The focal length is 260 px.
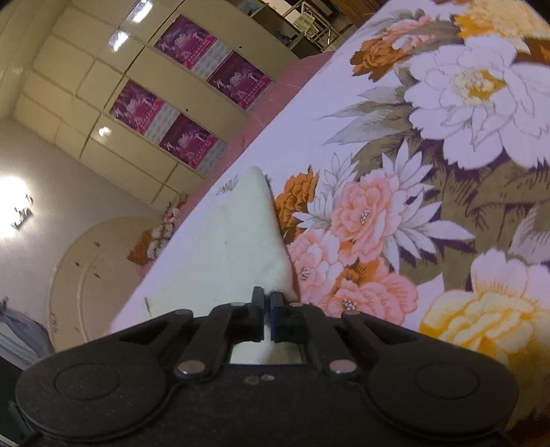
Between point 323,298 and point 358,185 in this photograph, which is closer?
point 323,298

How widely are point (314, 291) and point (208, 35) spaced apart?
2415 millimetres

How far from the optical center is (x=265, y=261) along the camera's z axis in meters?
0.18

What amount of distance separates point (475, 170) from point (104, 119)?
266.2 cm

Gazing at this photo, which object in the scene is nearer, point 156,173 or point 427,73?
point 427,73

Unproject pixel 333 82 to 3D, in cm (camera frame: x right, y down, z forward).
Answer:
(8.2, -20.1, 28.5)

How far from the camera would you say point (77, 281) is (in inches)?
49.51

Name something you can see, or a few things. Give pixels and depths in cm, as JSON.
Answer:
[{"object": "sheet", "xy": [430, 144], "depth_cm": 13.5}]

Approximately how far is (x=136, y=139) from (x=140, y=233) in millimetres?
919

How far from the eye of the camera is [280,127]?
1.109 feet

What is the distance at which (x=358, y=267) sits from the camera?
0.14 metres

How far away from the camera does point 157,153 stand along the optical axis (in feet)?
7.26

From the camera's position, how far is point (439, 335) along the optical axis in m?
0.09

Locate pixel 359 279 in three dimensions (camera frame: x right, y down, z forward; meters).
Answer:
(0.050, 0.025, 0.138)

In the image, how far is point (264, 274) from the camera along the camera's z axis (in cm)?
17.8

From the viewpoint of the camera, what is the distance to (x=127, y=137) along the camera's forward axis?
6.693 feet

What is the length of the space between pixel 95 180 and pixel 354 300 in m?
2.67
